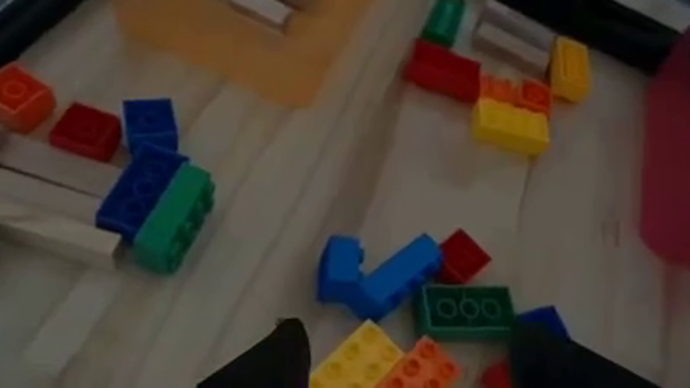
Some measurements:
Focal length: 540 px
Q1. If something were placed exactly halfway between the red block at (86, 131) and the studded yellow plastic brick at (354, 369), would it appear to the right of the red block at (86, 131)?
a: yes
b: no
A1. a: yes

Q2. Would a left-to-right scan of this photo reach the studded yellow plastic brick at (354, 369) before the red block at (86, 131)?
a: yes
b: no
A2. b: no

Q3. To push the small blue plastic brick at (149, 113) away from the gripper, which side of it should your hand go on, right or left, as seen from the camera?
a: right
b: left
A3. a: right

